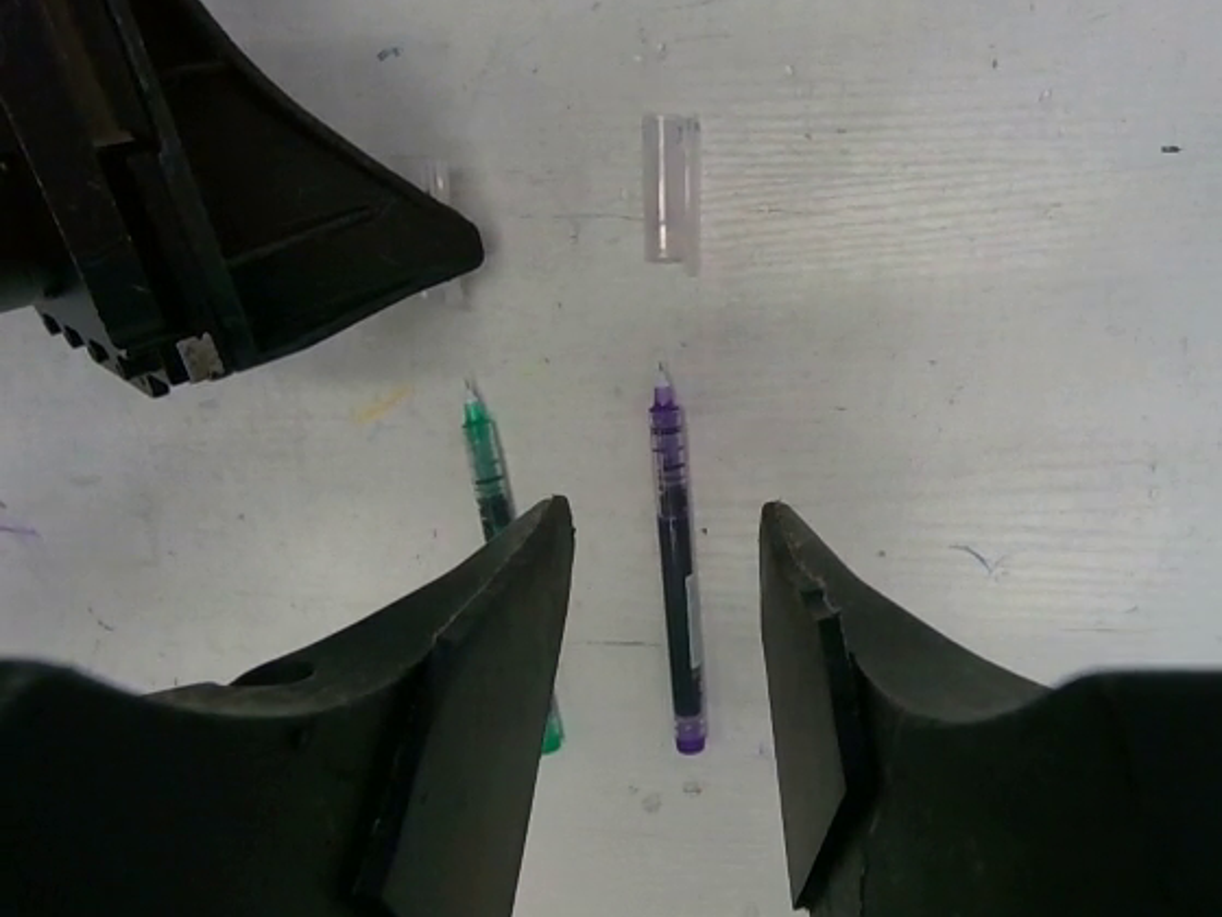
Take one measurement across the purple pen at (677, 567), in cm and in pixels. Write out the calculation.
True size ≈ 12.2 cm
Endpoints: (662, 365), (692, 753)
Apparent size = √((692 - 662)² + (753 - 365)²) = 389 px
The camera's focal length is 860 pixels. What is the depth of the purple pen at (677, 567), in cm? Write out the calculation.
Distance from the camera = focal length × true size / apparent size = 860 × 12.2 / 389 = 27.0 cm
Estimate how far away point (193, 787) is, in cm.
4.5
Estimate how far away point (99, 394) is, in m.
0.291
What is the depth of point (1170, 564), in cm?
24.2
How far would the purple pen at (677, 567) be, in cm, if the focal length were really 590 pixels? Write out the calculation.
Distance from the camera = focal length × true size / apparent size = 590 × 12.2 / 389 = 18.5 cm
